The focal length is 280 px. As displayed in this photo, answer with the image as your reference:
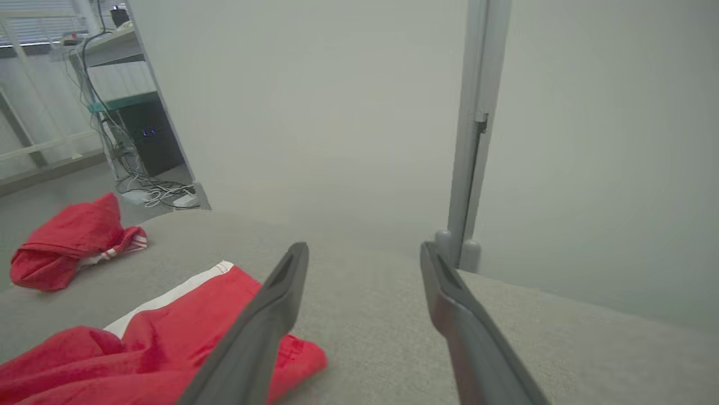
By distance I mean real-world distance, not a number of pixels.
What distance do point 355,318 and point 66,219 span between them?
1.414 ft

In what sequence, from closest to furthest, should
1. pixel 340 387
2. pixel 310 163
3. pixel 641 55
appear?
pixel 340 387
pixel 641 55
pixel 310 163

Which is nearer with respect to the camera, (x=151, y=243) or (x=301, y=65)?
(x=151, y=243)

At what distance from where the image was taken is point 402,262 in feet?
1.222

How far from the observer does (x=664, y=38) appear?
32.3cm

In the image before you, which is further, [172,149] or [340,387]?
[172,149]

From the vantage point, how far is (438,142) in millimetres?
556

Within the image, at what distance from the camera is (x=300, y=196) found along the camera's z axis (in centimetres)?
83.4

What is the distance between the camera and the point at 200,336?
0.273 metres

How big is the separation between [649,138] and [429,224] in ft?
1.291

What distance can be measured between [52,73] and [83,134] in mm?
508

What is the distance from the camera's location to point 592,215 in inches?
18.29

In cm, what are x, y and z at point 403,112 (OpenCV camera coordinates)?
(8.9, -22.7, 55.9)

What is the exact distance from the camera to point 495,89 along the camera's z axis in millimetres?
452

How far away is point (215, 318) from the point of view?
0.963 ft

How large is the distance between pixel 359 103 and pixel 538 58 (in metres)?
0.330

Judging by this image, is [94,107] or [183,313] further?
[94,107]

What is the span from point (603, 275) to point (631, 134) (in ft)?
0.852

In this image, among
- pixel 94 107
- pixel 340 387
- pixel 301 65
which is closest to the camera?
pixel 340 387

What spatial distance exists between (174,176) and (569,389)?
224.0cm

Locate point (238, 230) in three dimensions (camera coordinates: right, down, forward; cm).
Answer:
(-21.0, 1.0, 48.0)

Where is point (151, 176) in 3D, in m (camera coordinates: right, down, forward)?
(-1.443, -0.332, 1.900)

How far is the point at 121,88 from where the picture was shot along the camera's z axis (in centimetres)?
251.3
